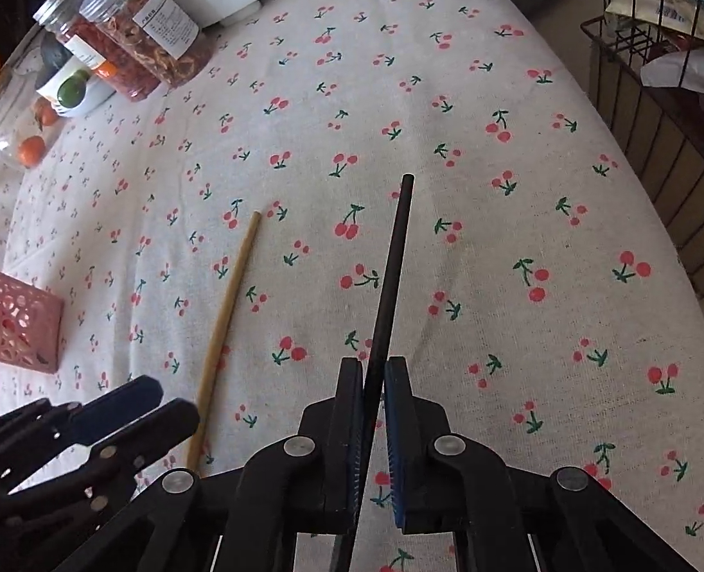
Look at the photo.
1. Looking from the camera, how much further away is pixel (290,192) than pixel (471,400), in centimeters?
The gap is 6.5 cm.
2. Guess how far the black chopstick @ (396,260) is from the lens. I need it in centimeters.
Somewhere near 14.5 cm.
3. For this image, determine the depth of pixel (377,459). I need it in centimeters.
Estimated at 14.6 cm.
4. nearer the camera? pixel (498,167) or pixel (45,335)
Going with pixel (498,167).
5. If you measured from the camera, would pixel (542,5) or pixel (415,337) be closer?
Going with pixel (415,337).
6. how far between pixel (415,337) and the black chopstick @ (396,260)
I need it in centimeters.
About 3.3 cm apart.
